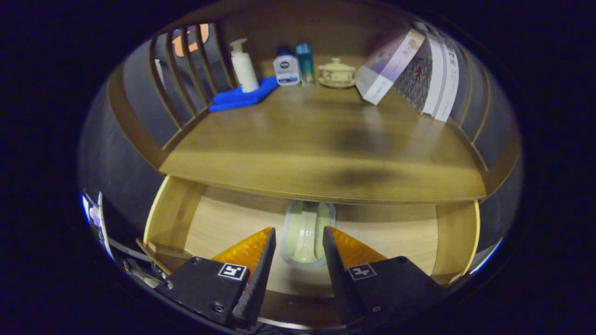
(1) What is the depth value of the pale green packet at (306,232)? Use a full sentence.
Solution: The camera depth at the pale green packet at (306,232) is 0.190 m.
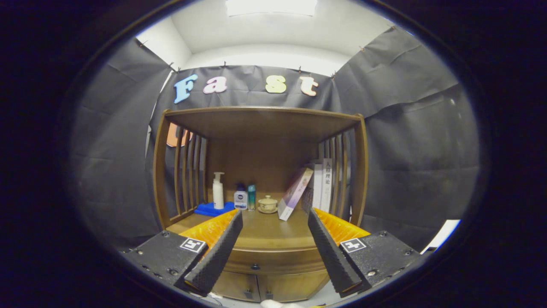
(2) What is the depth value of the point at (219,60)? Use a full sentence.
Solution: The camera depth at the point at (219,60) is 1.048 m.
